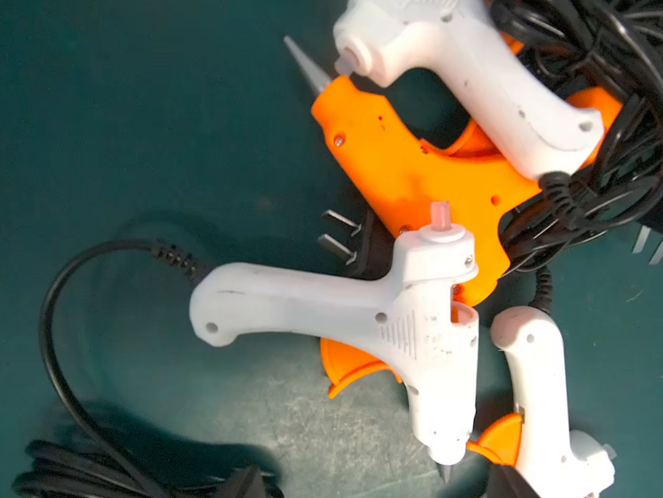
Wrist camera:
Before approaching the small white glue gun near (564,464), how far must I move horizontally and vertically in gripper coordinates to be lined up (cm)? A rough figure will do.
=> 9 right; 7 down
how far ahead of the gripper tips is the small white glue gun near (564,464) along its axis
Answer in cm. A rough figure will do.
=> 5
